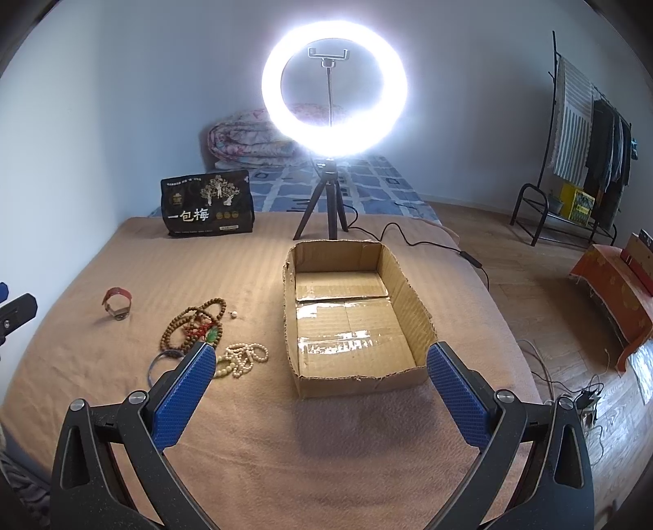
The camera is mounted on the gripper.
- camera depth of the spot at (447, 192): 170.6 centimetres.
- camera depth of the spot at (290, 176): 102.8 centimetres.
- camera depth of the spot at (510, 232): 144.2 centimetres.
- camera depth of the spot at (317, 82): 124.8 centimetres.
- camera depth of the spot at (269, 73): 35.0 centimetres.
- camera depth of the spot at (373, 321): 37.1 centimetres.
